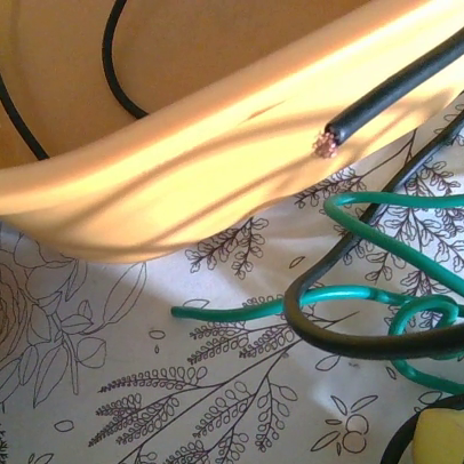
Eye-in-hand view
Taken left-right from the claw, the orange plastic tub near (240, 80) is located 6mm to the right.
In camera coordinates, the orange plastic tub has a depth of 60mm.
